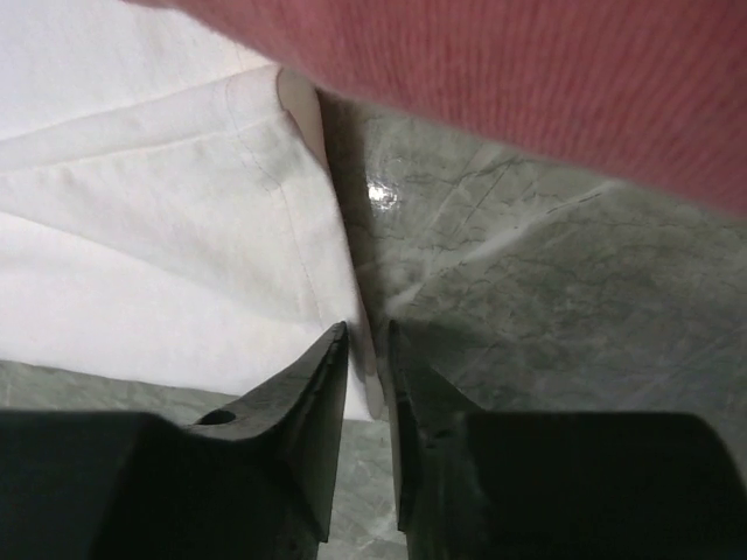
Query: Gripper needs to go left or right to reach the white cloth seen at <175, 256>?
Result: left
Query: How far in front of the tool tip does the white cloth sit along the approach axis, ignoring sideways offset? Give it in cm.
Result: ~3.7 centimetres
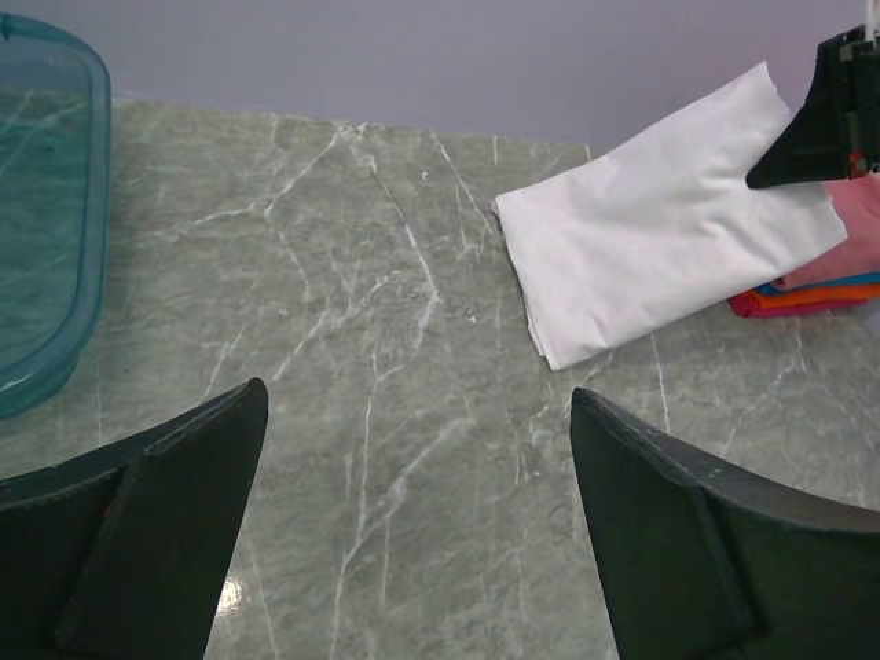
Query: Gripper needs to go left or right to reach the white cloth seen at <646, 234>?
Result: right
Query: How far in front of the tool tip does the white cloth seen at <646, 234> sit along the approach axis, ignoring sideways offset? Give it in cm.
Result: ~32.6 centimetres
